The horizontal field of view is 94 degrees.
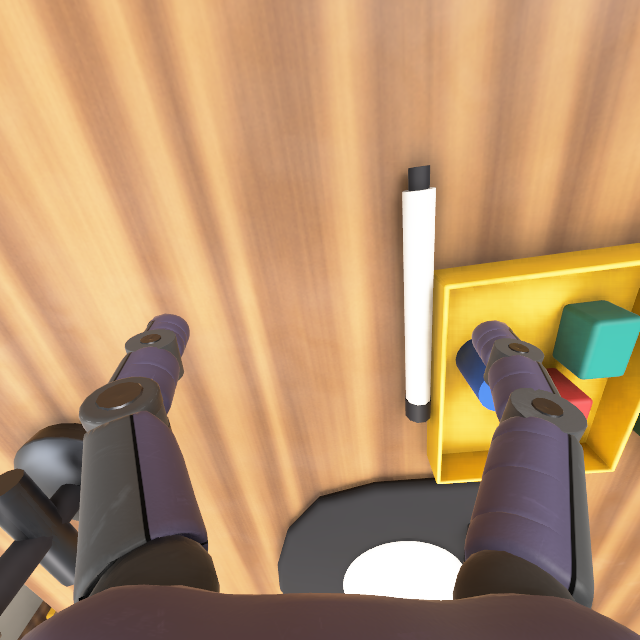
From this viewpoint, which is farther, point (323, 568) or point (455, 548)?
point (323, 568)

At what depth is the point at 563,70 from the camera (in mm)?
129

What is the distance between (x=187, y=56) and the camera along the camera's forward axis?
0.130m

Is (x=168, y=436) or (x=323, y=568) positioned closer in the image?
(x=168, y=436)

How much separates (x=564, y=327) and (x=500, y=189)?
0.298 feet

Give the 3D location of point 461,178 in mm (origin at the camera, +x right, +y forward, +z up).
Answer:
(71, 149, 71)

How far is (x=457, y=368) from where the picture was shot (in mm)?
196

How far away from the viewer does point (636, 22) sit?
122 millimetres

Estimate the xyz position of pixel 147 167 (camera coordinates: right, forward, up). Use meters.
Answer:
(-0.087, 0.150, 0.077)

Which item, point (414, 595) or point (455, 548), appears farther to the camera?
point (414, 595)

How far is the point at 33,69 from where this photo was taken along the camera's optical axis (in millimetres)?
133

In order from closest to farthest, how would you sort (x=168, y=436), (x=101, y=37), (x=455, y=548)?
(x=168, y=436)
(x=101, y=37)
(x=455, y=548)

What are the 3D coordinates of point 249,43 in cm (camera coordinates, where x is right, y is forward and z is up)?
(-3.0, 12.8, 11.9)

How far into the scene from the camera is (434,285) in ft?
0.535

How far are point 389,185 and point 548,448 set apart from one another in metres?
0.130

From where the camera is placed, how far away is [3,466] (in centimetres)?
25.6

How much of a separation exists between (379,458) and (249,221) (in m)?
0.204

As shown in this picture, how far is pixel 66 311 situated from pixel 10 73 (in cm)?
12.1

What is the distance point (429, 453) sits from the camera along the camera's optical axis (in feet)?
0.739

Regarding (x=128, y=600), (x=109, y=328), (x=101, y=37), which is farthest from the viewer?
(x=109, y=328)

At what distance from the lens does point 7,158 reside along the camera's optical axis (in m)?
0.150

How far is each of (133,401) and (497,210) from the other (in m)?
0.180

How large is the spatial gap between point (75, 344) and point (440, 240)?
0.240 metres
